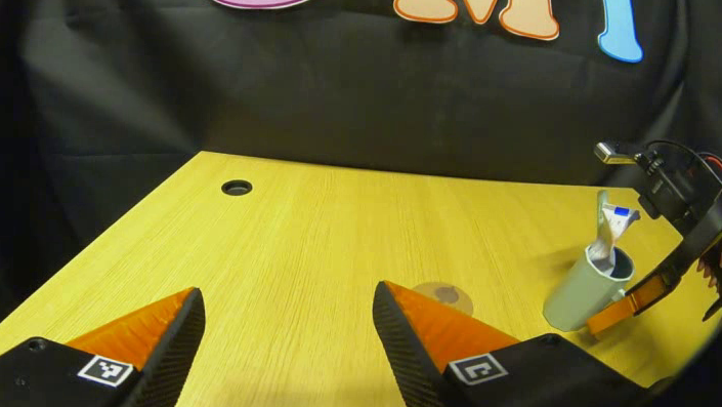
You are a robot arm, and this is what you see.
The camera's distance to the surface at (82, 204) comes out to 595 millimetres.
The estimated depth of the surface at (430, 102) from the camera is 578 millimetres.
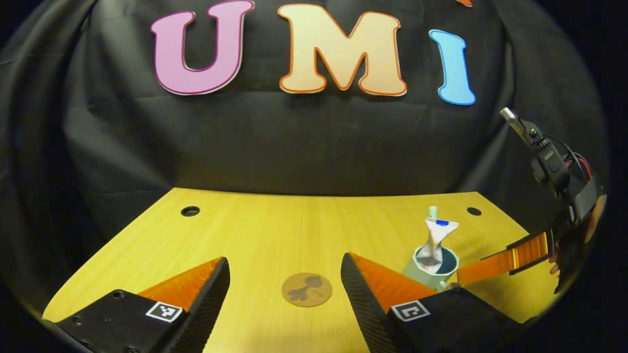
The camera's distance to the surface at (236, 212) comes out to 534 millimetres.
The estimated depth of the surface at (154, 42) from the camera is 371 millimetres.
